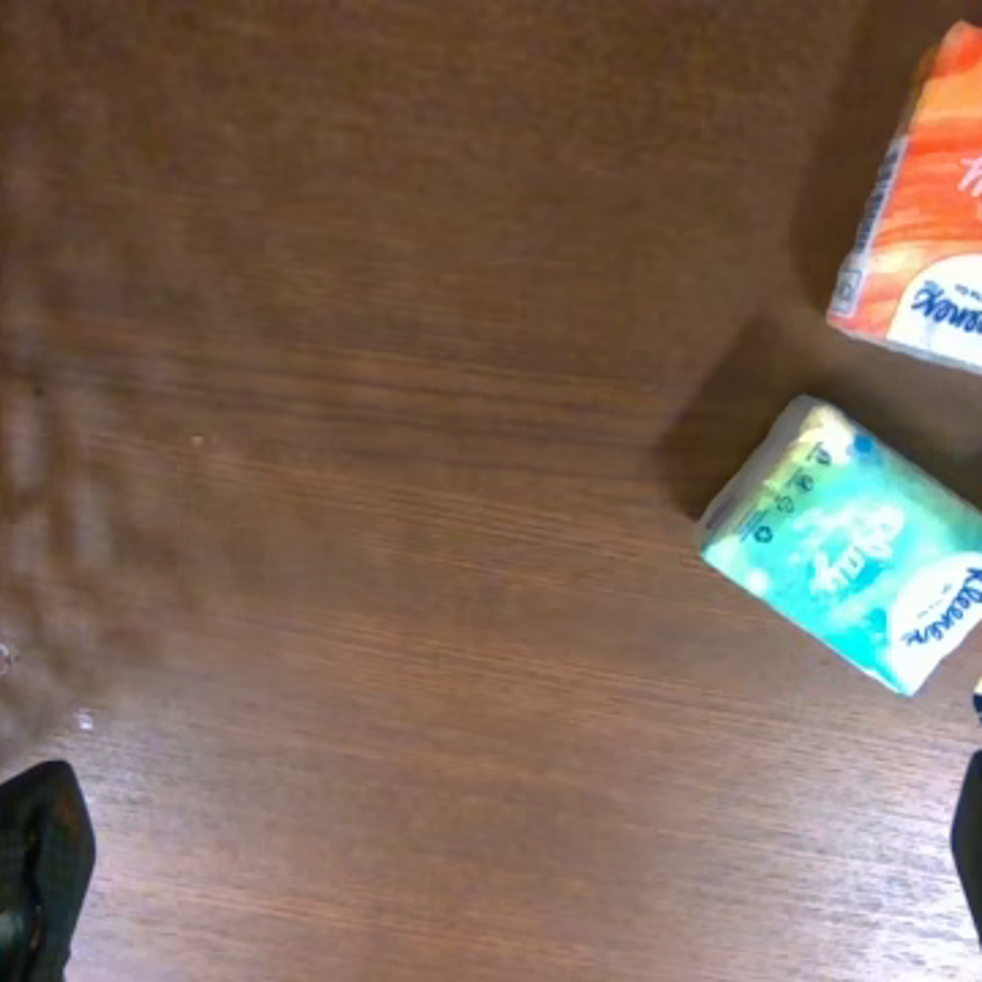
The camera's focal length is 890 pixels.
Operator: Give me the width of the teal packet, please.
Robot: 0.053 meters
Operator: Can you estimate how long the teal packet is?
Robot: 0.075 meters
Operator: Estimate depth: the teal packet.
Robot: 0.236 meters
